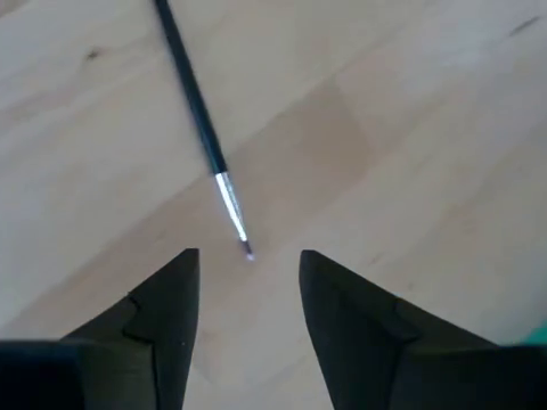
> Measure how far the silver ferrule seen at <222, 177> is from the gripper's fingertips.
5.9cm.
